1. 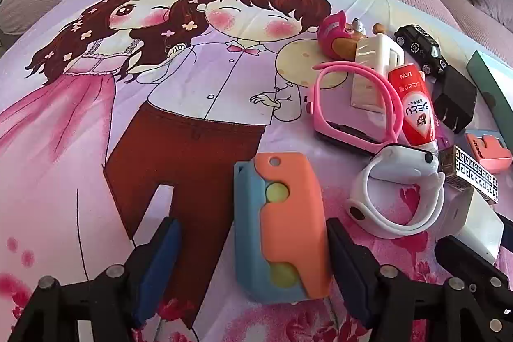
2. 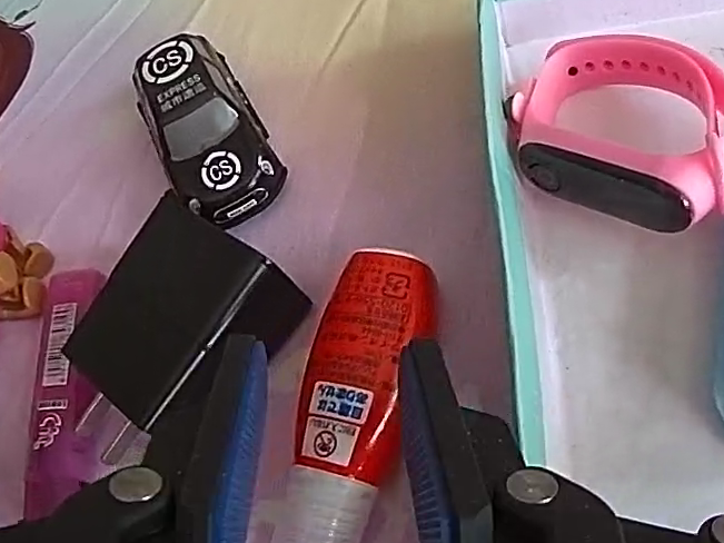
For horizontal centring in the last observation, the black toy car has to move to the right.
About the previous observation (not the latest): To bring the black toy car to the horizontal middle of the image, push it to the left.
